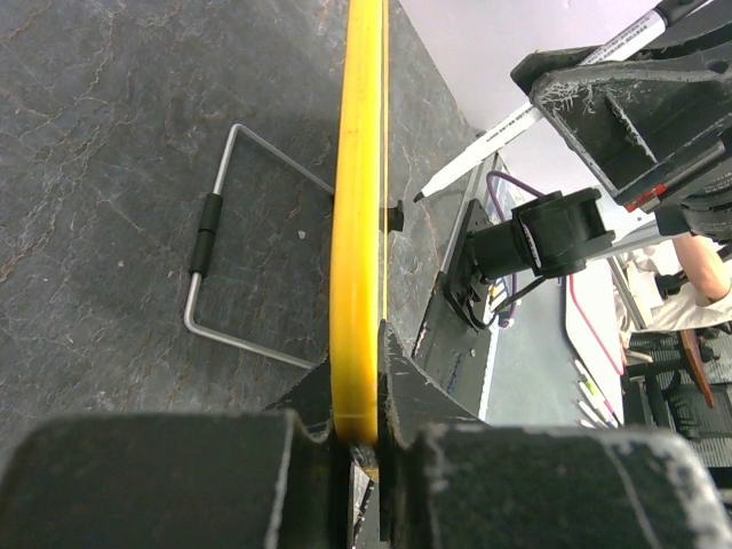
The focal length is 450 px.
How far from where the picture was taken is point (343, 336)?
5.9 centimetres

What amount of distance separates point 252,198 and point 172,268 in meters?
0.083

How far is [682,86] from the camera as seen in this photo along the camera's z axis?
0.659 ft

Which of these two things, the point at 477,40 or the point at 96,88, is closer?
the point at 96,88

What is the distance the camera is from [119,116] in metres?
0.249

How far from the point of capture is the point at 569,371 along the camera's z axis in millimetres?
750

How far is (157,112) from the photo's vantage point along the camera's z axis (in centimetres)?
26.9

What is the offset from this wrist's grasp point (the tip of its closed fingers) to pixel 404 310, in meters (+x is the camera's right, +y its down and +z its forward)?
(0.031, 0.013, 0.270)

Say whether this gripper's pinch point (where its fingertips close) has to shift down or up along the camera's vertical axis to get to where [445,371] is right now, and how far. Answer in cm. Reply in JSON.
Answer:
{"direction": "down", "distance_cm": 7.4}

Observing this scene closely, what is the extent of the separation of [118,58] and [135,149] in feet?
0.189

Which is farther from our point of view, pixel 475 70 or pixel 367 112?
pixel 475 70

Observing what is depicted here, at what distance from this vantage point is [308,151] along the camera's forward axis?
1.223 feet

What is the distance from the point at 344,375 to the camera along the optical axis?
0.060 m

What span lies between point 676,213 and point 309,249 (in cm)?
26.4

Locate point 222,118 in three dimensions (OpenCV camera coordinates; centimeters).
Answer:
(-10.4, -10.9, 30.9)

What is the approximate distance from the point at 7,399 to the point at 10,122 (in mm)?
126

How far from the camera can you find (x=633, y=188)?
0.223 m

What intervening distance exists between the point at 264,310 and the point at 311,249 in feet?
0.232

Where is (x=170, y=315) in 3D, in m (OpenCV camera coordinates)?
(-0.109, 0.021, 0.240)

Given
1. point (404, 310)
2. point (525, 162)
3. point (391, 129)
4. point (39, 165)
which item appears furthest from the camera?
point (525, 162)

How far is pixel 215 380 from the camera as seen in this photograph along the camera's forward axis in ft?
0.818

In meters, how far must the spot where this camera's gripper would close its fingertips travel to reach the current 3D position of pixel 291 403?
0.067

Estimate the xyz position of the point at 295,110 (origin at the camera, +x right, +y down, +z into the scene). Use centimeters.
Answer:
(-6.5, -13.9, 37.6)

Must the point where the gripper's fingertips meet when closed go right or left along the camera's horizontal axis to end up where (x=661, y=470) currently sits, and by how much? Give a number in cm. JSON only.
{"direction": "right", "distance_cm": 2.2}

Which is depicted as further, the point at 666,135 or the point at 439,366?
the point at 439,366

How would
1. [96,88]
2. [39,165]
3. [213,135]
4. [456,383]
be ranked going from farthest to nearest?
[456,383], [213,135], [96,88], [39,165]

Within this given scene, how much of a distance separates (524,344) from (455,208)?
217mm
